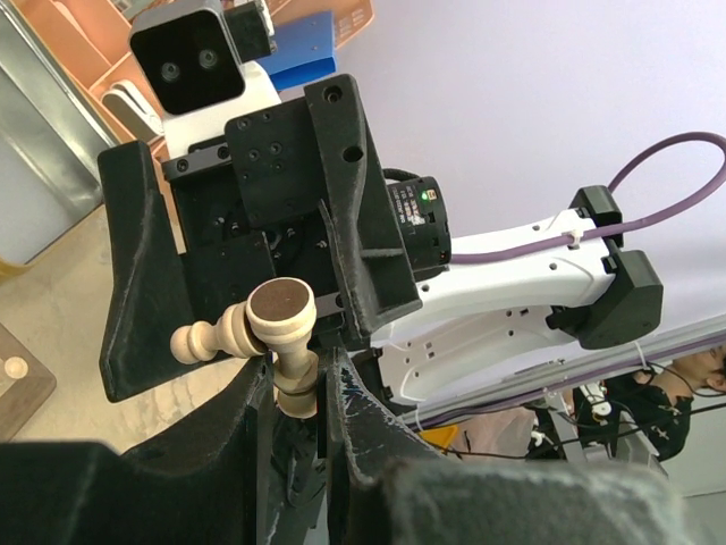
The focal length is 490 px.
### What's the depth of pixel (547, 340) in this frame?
approx. 0.438 meters

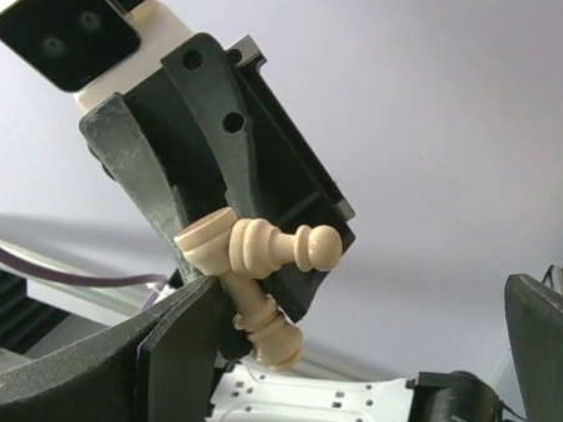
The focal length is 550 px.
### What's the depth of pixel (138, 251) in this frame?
approx. 0.886 meters

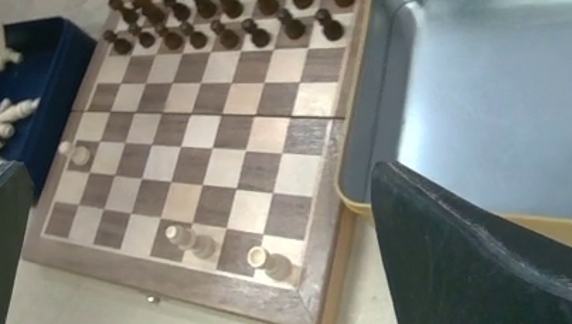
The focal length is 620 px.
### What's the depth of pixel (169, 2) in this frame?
approx. 0.522 meters

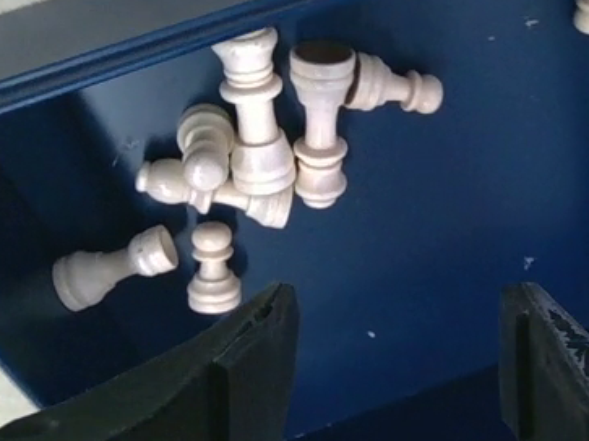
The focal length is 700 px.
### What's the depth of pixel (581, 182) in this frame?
approx. 0.228 meters

